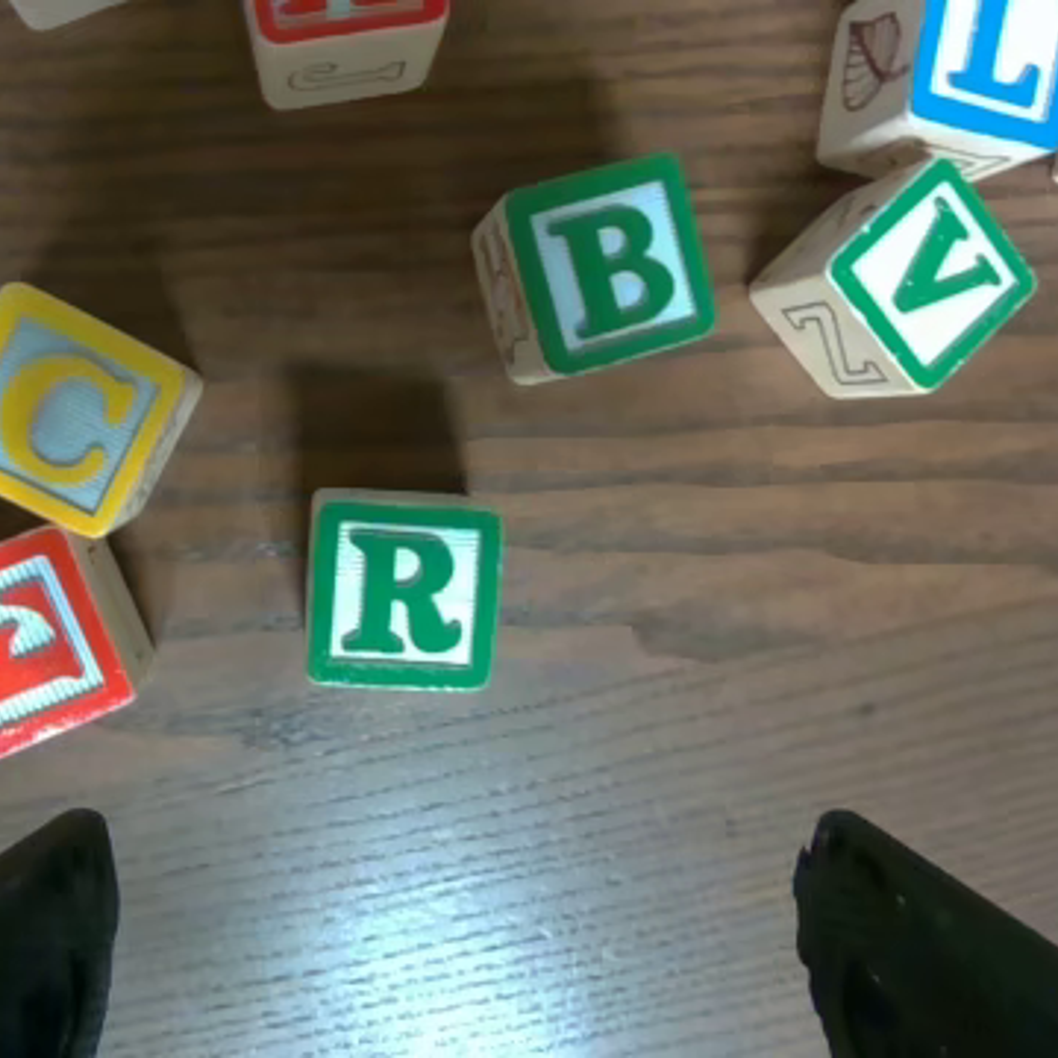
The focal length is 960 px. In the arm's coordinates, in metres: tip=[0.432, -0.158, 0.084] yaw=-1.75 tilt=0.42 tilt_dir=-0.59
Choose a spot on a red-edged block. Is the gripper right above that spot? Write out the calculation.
Red-edged block: pixel (22, 642)
Spot straight below the gripper: (363, 672)
Error right in the image ≈ -0.054 m
Error up in the image ≈ 0.014 m
Image right, in the arm's axes = (cos(yaw), sin(yaw)) = (cos(-1.75), sin(-1.75)) = (-0.178, -0.984)
Image up, in the arm's axes = (-sin(yaw), cos(yaw)) = (0.984, -0.178)
Move = error right * image right + error up * image up = -0.054 * (-0.178, -0.984) + 0.014 * (0.984, -0.178) = (0.023, 0.051) m
New position = tip + move = (0.432, -0.158) + (0.023, 0.051) = (0.455, -0.107) m
Distance to move = sqrt(0.023^2 + 0.051^2) = 0.056 m
Lined up (within 0.02 m)? 0.056 >= 0.02, so no
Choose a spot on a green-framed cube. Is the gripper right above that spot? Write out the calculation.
Green-framed cube: pixel (407, 545)
Spot straight below the gripper: (363, 672)
Error right in the image ≈ 0.004 m
Error up in the image ≈ 0.028 m
Image right, in the arm's axes = (cos(yaw), sin(yaw)) = (cos(-1.75), sin(-1.75)) = (-0.178, -0.984)
Image up, in the arm's axes = (-sin(yaw), cos(yaw)) = (0.984, -0.178)
Move = error right * image right + error up * image up = 0.004 * (-0.178, -0.984) + 0.028 * (0.984, -0.178) = (0.027, -0.009) m
New position = tip + move = (0.432, -0.158) + (0.027, -0.009) = (0.459, -0.167) m
Distance to move = sqrt(0.027^2 + (-0.009)^2) = 0.028 m
Lined up (within 0.02 m)? 0.028 >= 0.02, so no
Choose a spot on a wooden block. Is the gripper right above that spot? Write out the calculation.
Wooden block: pixel (69, 407)
Spot straight below the gripper: (363, 672)
Error right in the image ≈ -0.046 m
Error up in the image ≈ 0.049 m
Image right, in the arm's axes = (cos(yaw), sin(yaw)) = (cos(-1.75), sin(-1.75)) = (-0.178, -0.984)
Image up, in the arm's axes = (-sin(yaw), cos(yaw)) = (0.984, -0.178)
Move = error right * image right + error up * image up = -0.046 * (-0.178, -0.984) + 0.049 * (0.984, -0.178) = (0.056, 0.037) m
New position = tip + move = (0.432, -0.158) + (0.056, 0.037) = (0.488, -0.121) m
Distance to move = sqrt(0.056^2 + 0.037^2) = 0.067 m
Lined up (within 0.02 m)? 0.067 >= 0.02, so no
